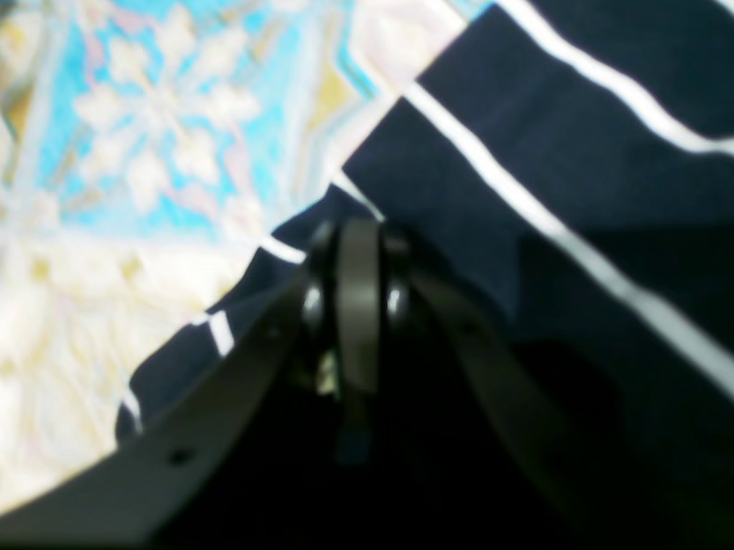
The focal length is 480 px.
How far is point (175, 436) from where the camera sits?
6.0 cm

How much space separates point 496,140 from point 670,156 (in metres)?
0.042

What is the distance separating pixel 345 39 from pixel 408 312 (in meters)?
0.097

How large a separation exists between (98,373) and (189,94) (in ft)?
0.312

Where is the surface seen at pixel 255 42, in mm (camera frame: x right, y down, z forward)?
(-36, -75, 157)

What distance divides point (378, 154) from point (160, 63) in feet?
0.280

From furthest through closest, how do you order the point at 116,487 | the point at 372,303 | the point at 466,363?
the point at 372,303 > the point at 466,363 > the point at 116,487

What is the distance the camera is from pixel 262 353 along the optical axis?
0.258 ft

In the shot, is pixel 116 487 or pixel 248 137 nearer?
pixel 116 487

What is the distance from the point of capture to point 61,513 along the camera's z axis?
4.8 cm

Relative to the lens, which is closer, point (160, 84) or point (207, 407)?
point (207, 407)

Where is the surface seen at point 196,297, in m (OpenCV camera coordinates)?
(-0.053, 0.007, 0.150)

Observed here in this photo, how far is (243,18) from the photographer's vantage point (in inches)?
6.25

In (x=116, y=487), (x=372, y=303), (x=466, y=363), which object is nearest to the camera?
(x=116, y=487)

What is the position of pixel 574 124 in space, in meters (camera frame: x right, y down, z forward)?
(0.053, -0.038, 0.123)

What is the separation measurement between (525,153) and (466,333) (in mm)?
66

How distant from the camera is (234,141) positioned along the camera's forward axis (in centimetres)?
15.4

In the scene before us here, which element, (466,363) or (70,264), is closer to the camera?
(466,363)

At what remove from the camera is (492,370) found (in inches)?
2.82

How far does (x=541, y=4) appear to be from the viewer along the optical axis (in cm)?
12.9

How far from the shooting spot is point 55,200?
0.548 ft

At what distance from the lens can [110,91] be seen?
168mm

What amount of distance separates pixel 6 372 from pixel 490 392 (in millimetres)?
169
